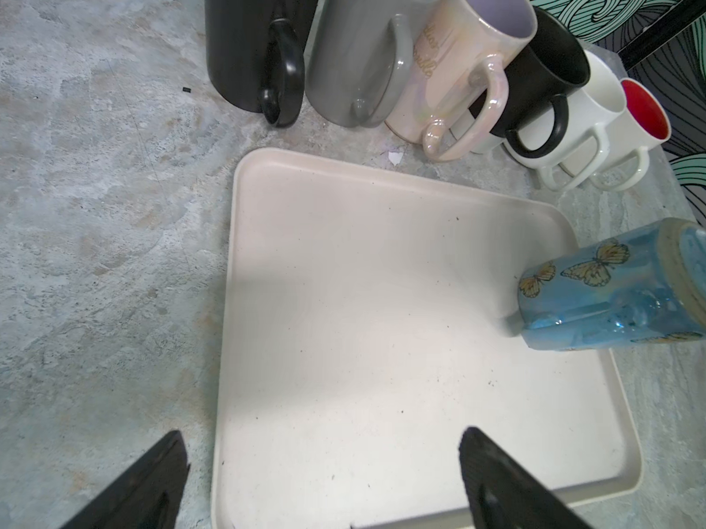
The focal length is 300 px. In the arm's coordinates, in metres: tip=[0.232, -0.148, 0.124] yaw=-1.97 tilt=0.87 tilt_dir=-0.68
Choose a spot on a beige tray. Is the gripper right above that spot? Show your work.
Beige tray: pixel (373, 355)
Going straight down, the gripper lands at: (268, 412)
Error right in the picture ≈ 0.080 m
Error up in the picture ≈ 0.037 m
Picture right, in the arm's axes = (cos(yaw), sin(yaw)) = (cos(-1.97), sin(-1.97)) = (-0.389, -0.921)
Picture up, in the arm's axes = (-sin(yaw), cos(yaw)) = (0.921, -0.389)
Move = error right × picture right + error up × picture up = 0.080 × (-0.389, -0.921) + 0.037 × (0.921, -0.389) = (0.003, -0.088) m
Goal = tip + move = (0.232, -0.148) + (0.003, -0.088) = (0.235, -0.236) m
Length of the move = √(0.003² + (-0.088)²) = 0.088 m
Lined up (within 0.02 m)? 0.088 ≥ 0.02, so no
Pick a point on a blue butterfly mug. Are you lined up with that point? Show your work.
Blue butterfly mug: pixel (652, 285)
Going straight down, the gripper lands at: (268, 412)
Error right in the picture ≈ 0.248 m
Error up in the picture ≈ 0.075 m
Picture right, in the arm's axes = (cos(yaw), sin(yaw)) = (cos(-1.97), sin(-1.97)) = (-0.389, -0.921)
Picture up, in the arm's axes = (-sin(yaw), cos(yaw)) = (0.921, -0.389)
Move = error right × picture right + error up × picture up = 0.248 × (-0.389, -0.921) + 0.075 × (0.921, -0.389) = (-0.027, -0.258) m
Goal = tip + move = (0.232, -0.148) + (-0.027, -0.258) = (0.205, -0.406) m
Length of the move = √((-0.027)² + (-0.258)²) = 0.259 m
Lined up (within 0.02 m)? 0.259 ≥ 0.02, so no
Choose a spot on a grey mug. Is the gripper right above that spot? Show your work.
Grey mug: pixel (361, 59)
Going straight down, the gripper lands at: (268, 412)
Error right in the picture ≈ 0.048 m
Error up in the picture ≈ 0.241 m
Picture right, in the arm's axes = (cos(yaw), sin(yaw)) = (cos(-1.97), sin(-1.97)) = (-0.389, -0.921)
Picture up, in the arm's axes = (-sin(yaw), cos(yaw)) = (0.921, -0.389)
Move = error right × picture right + error up × picture up = 0.048 × (-0.389, -0.921) + 0.241 × (0.921, -0.389) = (0.203, -0.138) m
Goal = tip + move = (0.232, -0.148) + (0.203, -0.138) = (0.435, -0.286) m
Length of the move = √(0.203² + (-0.138)²) = 0.245 m
Lined up (within 0.02 m)? 0.245 ≥ 0.02, so no
